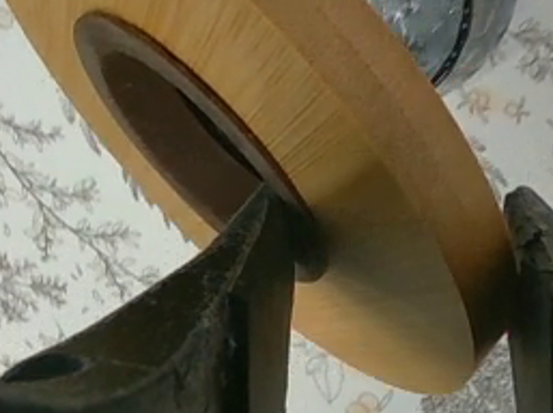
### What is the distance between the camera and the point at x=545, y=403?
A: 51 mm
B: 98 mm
B

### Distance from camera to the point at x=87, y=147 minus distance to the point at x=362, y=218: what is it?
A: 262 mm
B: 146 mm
A

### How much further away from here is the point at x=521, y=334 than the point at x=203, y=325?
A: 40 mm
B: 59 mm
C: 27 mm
C

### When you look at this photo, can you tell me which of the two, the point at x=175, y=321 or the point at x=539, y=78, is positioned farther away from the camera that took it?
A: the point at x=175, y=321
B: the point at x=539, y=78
B

